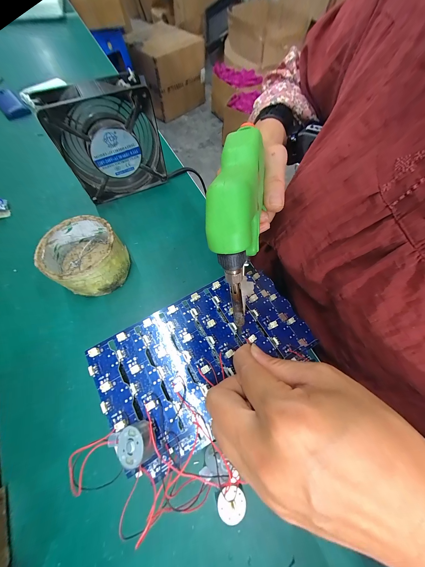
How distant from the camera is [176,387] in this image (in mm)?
161

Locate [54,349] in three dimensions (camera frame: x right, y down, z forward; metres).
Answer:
(-0.170, 0.071, 0.214)

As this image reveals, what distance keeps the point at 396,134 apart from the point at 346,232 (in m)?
0.069

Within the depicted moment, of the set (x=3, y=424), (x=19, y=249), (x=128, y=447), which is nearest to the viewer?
(x=128, y=447)

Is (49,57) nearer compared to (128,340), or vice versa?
(128,340)

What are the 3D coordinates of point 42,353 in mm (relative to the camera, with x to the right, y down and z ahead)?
(-181, 74, 211)

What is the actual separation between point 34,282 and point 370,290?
356 millimetres

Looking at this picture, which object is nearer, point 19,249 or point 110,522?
point 110,522

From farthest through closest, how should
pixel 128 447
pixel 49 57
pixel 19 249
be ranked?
pixel 49 57 → pixel 19 249 → pixel 128 447

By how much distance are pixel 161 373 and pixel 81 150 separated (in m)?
0.310

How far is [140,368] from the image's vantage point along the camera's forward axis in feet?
0.543

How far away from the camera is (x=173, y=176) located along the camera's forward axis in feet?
1.098

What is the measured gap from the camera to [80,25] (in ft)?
1.839

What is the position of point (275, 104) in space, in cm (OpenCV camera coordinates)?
(8.0, -22.7, 25.3)

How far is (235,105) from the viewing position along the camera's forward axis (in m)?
1.367

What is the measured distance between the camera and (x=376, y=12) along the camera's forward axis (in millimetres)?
161

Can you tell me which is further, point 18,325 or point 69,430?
point 18,325

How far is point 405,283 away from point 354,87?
167 mm

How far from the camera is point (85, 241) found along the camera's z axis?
262mm

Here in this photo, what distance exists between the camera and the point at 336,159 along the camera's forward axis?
17.4 centimetres

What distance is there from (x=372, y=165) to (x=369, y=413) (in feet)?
0.552

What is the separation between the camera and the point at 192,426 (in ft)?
0.495

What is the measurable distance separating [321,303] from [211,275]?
129 mm
